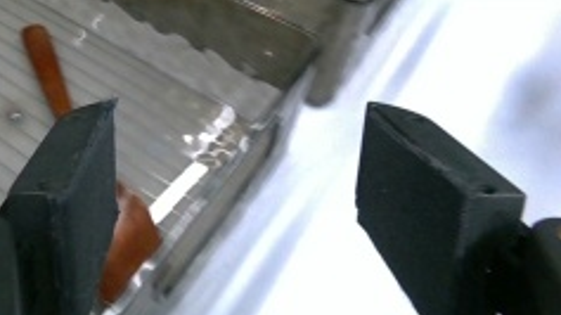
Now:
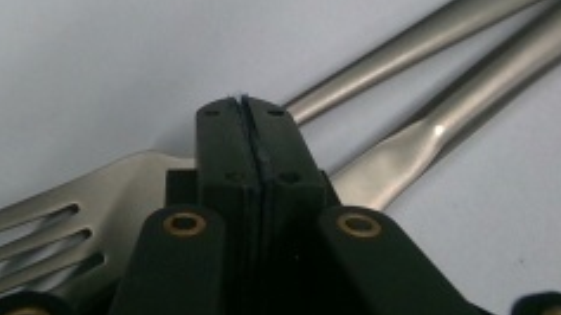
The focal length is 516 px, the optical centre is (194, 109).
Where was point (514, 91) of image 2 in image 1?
out of view
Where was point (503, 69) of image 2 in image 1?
out of view
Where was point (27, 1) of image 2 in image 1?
out of view
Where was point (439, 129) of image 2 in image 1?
out of view
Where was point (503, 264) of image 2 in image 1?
out of view
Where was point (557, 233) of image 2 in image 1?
out of view
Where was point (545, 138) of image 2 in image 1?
out of view
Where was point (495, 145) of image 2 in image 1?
out of view
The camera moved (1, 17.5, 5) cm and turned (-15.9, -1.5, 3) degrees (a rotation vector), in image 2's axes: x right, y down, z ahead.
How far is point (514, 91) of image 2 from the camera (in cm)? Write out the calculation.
In image 1: out of view, so can't triangulate
Depth ≈ 12.0 cm
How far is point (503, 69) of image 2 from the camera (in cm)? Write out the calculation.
In image 1: out of view, so can't triangulate
Depth ≈ 12.0 cm
